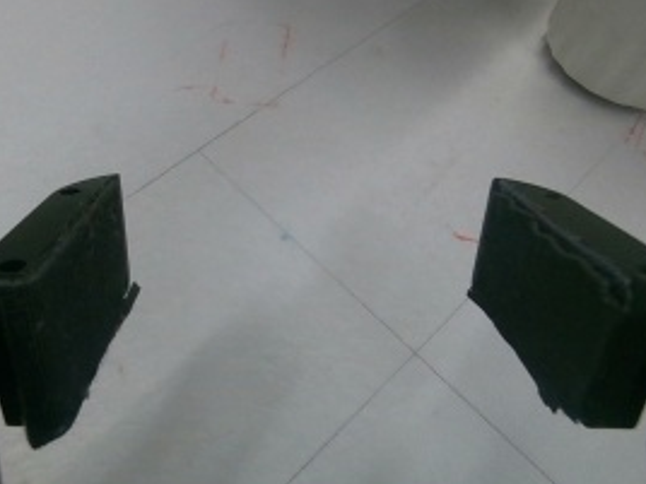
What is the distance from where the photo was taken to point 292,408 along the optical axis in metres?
0.129

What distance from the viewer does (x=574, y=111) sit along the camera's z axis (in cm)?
19.7

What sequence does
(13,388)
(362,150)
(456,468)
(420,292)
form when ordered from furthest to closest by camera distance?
(362,150) → (420,292) → (456,468) → (13,388)

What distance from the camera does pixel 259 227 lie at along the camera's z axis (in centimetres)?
15.5

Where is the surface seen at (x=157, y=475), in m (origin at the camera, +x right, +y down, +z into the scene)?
(-0.038, 0.054, 0.116)

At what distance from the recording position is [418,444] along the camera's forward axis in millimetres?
130

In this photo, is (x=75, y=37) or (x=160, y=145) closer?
(x=160, y=145)

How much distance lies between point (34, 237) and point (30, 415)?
27 mm

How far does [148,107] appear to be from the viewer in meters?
0.172

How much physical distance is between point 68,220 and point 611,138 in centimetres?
18.2

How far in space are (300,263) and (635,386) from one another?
0.088 m

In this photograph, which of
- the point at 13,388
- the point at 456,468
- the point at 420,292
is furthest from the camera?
the point at 420,292

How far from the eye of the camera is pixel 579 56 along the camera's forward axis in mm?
191

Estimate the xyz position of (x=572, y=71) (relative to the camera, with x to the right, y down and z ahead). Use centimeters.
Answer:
(8.7, -6.0, 19.6)

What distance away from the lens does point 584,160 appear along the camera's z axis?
0.186 metres

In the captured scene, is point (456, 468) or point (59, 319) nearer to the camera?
point (59, 319)

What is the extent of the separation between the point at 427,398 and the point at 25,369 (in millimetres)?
98

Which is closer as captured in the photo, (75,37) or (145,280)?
(145,280)

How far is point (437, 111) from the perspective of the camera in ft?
0.620

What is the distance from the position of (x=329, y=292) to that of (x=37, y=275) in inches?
3.54

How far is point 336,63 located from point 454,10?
5.8cm

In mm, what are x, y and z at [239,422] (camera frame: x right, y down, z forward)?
(-21, 44, 125)

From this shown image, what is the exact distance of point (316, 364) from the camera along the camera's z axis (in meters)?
0.136
